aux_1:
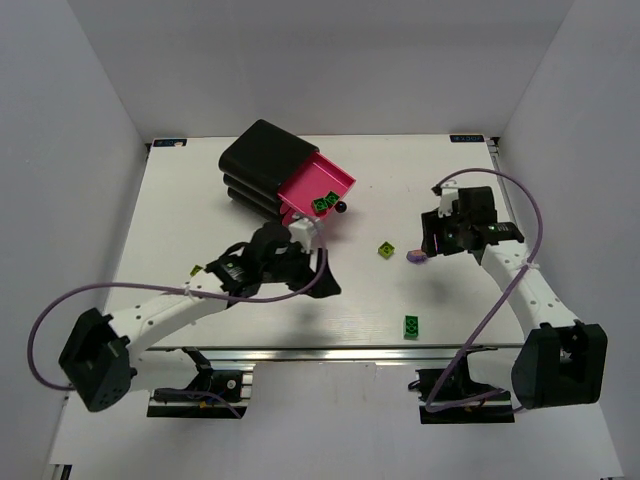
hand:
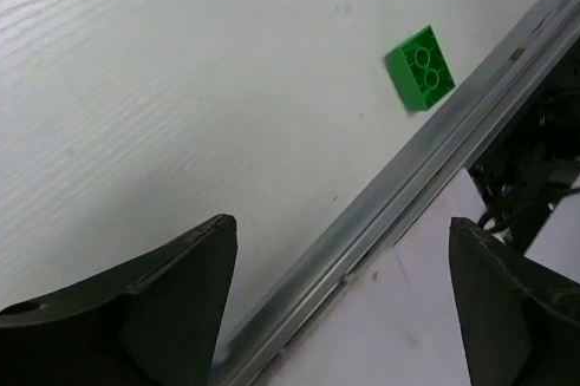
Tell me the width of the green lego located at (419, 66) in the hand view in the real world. Around 0.038 meters across.
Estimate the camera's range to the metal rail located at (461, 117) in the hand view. It's 0.363 meters away.
